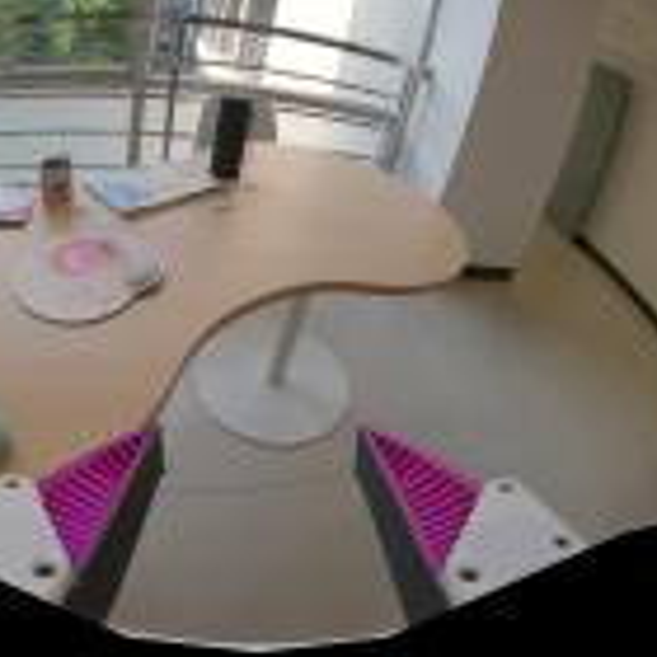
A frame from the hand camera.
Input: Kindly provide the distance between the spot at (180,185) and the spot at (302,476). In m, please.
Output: Around 0.93 meters
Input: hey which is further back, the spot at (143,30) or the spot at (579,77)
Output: The spot at (579,77)
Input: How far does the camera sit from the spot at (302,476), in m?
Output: Around 1.25 meters
